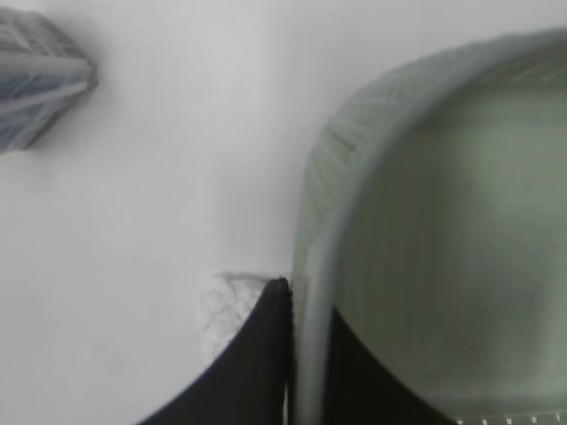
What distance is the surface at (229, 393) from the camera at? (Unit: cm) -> 6.9
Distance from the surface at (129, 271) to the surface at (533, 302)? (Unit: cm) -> 20.4
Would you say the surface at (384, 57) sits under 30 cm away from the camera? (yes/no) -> Yes.
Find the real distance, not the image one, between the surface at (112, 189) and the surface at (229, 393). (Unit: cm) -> 19.2
